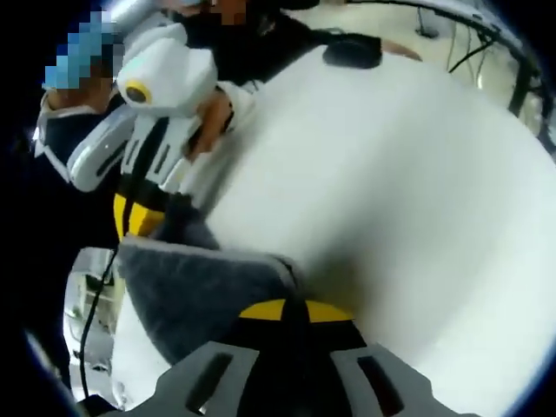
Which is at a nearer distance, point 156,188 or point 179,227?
point 156,188

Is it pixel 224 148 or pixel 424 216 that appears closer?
pixel 424 216

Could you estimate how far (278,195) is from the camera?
0.537ft

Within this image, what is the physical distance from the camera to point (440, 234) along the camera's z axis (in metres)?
0.10

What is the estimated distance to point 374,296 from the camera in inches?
4.26

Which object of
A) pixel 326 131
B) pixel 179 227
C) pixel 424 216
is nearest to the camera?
pixel 424 216

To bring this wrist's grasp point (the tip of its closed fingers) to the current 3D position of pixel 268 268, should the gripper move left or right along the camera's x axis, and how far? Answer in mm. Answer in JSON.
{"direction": "left", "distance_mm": 28}

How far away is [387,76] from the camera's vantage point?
0.533 feet

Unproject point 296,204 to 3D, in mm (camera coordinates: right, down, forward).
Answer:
(6, -10, 154)

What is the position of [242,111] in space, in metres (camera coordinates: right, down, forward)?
(-0.066, -0.147, 0.222)

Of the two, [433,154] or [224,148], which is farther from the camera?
[224,148]

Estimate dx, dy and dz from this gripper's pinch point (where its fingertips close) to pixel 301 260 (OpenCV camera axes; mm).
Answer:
(-2, -22, 9)

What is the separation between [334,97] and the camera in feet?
0.59

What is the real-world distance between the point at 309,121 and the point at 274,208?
0.343 feet

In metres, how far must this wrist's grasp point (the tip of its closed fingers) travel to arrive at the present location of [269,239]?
0.05

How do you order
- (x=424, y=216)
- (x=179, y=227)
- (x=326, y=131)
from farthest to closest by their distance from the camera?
(x=179, y=227)
(x=326, y=131)
(x=424, y=216)

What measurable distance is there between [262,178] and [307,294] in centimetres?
11.4

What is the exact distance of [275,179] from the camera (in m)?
0.17

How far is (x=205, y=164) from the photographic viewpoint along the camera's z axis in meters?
0.23

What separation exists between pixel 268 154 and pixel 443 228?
6.96 inches

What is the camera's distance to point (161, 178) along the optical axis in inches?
4.69

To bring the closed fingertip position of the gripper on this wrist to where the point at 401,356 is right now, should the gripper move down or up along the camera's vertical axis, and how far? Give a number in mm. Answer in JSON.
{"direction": "down", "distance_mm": 44}

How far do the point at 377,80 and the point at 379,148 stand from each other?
0.392 ft

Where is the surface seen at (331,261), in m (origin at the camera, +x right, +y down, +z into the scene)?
(0.030, 0.032, 0.128)

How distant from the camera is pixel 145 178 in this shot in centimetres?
12.1

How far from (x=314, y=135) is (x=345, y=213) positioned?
88 mm

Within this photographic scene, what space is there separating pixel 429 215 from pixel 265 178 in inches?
5.86
